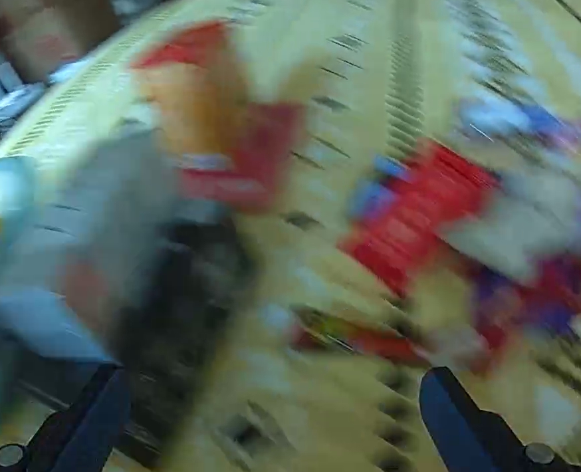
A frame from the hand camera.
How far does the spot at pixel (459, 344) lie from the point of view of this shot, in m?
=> around 0.229 m
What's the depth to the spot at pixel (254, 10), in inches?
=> around 32.9 in
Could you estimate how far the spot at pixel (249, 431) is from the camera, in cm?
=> around 22.8 cm
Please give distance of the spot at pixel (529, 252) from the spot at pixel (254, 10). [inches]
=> around 33.0 in
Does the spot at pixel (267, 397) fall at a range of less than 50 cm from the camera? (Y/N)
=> Y
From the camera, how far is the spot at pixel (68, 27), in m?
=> around 1.346 m
